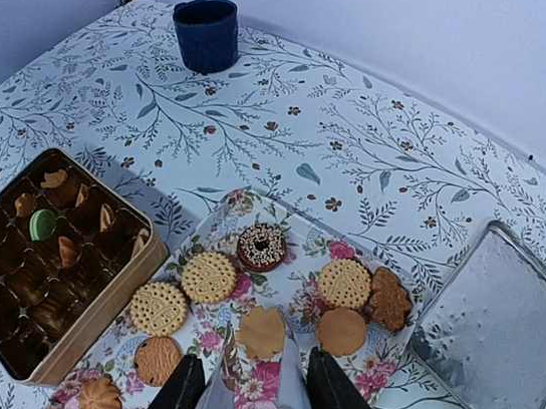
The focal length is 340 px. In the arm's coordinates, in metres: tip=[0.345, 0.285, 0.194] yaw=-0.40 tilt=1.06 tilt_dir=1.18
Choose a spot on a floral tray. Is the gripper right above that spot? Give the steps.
Floral tray: pixel (289, 287)
Spot straight below the gripper: (261, 391)
Error right in the picture: about 0.026 m
Error up in the picture: about 0.090 m
Picture right, in the arm's axes = (cos(yaw), sin(yaw)) = (cos(-0.40), sin(-0.40)) = (0.921, -0.389)
Picture up, in the arm's axes = (-sin(yaw), cos(yaw)) = (0.389, 0.921)
Move = error right * picture right + error up * picture up = 0.026 * (0.921, -0.389) + 0.090 * (0.389, 0.921) = (0.059, 0.073) m
Target = tip + move = (0.345, 0.285) + (0.059, 0.073) = (0.404, 0.358) m
Distance to move = sqrt(0.059^2 + 0.073^2) = 0.094 m
Lined up (within 0.02 m)? 0.094 >= 0.02, so no
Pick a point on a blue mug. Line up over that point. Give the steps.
Blue mug: pixel (216, 58)
Spot straight below the gripper: (261, 391)
Error right in the picture: about -0.051 m
Error up in the picture: about 0.402 m
Picture right, in the arm's axes = (cos(yaw), sin(yaw)) = (cos(-0.40), sin(-0.40)) = (0.921, -0.389)
Picture up, in the arm's axes = (-sin(yaw), cos(yaw)) = (0.389, 0.921)
Move = error right * picture right + error up * picture up = -0.051 * (0.921, -0.389) + 0.402 * (0.389, 0.921) = (0.109, 0.390) m
Target = tip + move = (0.345, 0.285) + (0.109, 0.390) = (0.454, 0.675) m
Distance to move = sqrt(0.109^2 + 0.390^2) = 0.405 m
Lined up before moving (within 0.02 m)? 0.405 >= 0.02, so no
